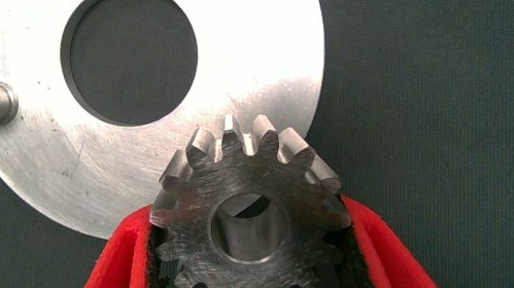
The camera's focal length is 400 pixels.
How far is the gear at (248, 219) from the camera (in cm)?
8.3
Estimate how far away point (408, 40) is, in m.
0.14
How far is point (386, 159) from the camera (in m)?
0.14
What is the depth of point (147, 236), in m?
0.08
